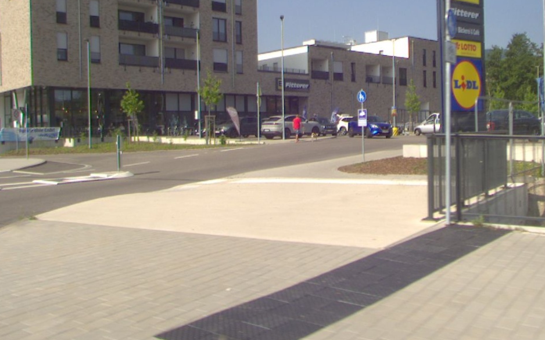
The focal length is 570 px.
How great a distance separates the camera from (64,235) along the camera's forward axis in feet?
29.1

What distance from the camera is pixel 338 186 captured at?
14862 mm

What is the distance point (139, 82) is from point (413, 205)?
4666 centimetres

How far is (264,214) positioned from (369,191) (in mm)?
4020

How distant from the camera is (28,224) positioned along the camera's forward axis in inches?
405

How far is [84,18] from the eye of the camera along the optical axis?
1991 inches

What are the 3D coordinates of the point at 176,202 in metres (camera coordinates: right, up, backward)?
(-2.08, -0.68, -12.72)

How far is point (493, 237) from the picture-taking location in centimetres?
750

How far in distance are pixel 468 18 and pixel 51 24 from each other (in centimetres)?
3826

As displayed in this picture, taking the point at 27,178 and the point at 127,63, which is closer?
the point at 27,178

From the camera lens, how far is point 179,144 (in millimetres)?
43609

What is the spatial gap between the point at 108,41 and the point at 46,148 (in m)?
12.2

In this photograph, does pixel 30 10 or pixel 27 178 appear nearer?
pixel 27 178

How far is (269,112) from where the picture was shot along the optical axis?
67.3 meters

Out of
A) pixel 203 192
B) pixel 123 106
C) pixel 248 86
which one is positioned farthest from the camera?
pixel 248 86

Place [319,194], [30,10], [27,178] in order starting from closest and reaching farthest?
[319,194] → [27,178] → [30,10]

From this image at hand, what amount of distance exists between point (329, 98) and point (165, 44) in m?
22.3

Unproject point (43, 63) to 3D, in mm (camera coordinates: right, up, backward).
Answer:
(-19119, 8615, -48515)

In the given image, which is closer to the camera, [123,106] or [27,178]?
[27,178]

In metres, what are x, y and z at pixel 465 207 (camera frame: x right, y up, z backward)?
(3.47, -0.65, -10.07)

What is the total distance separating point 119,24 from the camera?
52.7 metres

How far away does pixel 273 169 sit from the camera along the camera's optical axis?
21752 millimetres

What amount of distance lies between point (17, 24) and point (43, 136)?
1106 centimetres
